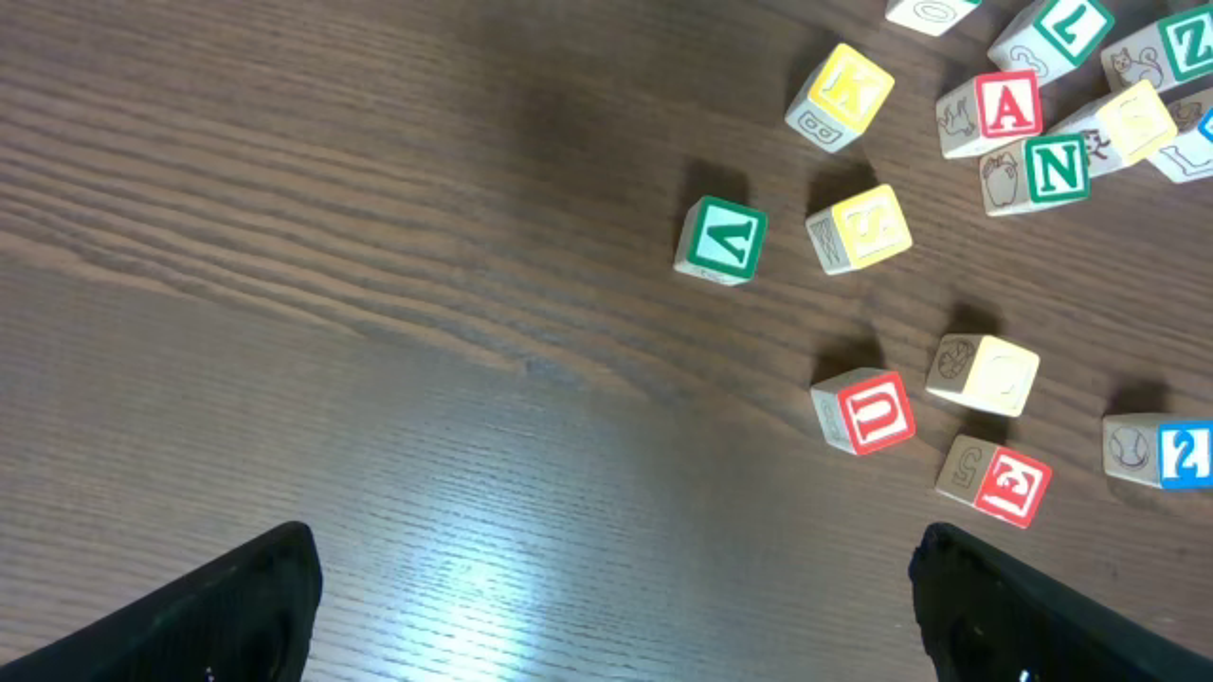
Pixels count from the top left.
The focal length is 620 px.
(1) Sliding the camera sideways to centre the yellow block at (853,86), which way should it move, right or left?
A. left B. right
Solution: B. right
(2) Does a rightward nudge carry the yellow block at (853,86) away from the centre or toward the centre of the image?
A. toward the centre B. away from the centre
Solution: B. away from the centre
